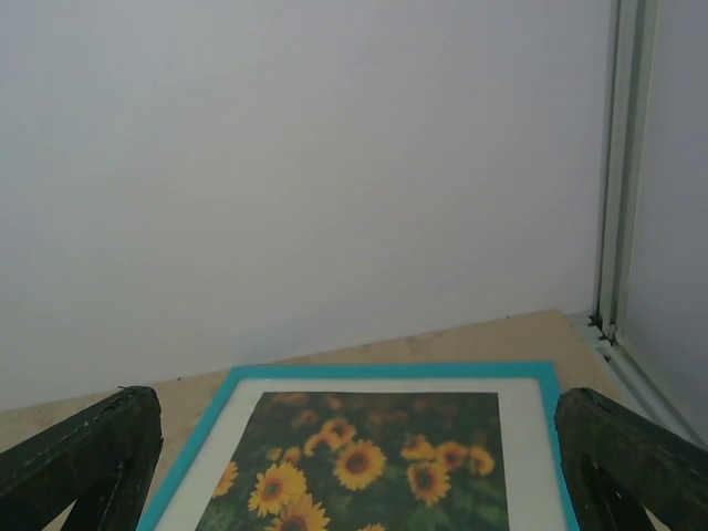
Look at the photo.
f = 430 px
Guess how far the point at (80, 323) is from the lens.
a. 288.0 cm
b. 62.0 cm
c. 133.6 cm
b.
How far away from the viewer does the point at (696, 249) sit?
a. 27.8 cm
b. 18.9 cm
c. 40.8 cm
c.
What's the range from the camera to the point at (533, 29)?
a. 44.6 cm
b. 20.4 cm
a.
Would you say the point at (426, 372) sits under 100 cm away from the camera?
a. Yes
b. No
a.
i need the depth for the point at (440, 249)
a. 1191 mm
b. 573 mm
b.
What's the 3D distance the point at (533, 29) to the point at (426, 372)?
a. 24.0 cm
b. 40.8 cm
b.
